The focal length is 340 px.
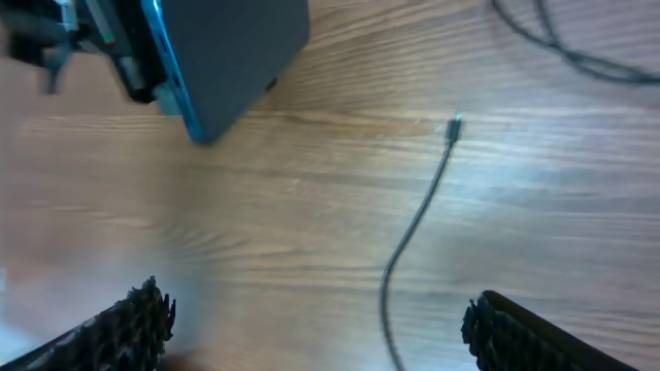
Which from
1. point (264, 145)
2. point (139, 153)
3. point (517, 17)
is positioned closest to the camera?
point (517, 17)

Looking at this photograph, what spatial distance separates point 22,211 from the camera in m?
0.674

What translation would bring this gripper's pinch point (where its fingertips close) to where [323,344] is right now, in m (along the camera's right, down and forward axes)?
(-0.004, 0.146, 0.280)

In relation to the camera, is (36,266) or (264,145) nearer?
(264,145)

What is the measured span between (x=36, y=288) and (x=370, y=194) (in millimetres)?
690

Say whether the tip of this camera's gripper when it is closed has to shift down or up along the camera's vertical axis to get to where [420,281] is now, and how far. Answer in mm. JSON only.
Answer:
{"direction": "down", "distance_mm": 63}

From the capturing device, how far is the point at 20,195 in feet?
2.227

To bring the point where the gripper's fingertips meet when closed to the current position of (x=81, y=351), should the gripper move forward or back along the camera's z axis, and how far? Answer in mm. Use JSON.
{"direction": "back", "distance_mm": 33}

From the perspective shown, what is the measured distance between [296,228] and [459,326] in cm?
19.9

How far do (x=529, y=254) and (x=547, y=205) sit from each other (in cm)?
4.5

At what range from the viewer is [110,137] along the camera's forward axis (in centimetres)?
55.8

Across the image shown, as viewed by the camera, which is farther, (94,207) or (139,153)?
(94,207)

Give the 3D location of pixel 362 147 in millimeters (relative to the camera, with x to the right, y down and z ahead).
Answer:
(39, -39, 366)

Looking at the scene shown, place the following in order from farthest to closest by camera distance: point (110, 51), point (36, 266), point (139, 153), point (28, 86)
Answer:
point (28, 86)
point (36, 266)
point (139, 153)
point (110, 51)

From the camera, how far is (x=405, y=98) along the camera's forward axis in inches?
13.70

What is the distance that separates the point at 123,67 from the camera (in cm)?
22.2

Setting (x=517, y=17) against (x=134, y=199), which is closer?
(x=517, y=17)

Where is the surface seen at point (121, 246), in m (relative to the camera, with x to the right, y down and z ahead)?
(-0.331, 0.101, 0.534)

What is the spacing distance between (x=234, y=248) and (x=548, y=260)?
1.132 ft

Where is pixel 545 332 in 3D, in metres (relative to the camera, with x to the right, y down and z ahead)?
(0.045, 0.030, 0.068)

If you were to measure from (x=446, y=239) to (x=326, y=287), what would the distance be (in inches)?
5.57

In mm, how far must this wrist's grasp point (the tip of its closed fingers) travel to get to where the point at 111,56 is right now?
219

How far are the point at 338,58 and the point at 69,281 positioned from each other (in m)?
0.608

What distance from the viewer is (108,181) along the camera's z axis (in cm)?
55.5

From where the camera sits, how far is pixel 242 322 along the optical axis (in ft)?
1.390

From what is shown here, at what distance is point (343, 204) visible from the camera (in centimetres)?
37.2

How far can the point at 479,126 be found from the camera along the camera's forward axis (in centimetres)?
31.7
